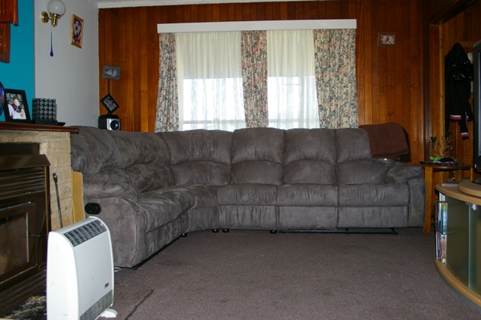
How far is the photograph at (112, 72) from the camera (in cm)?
522.0
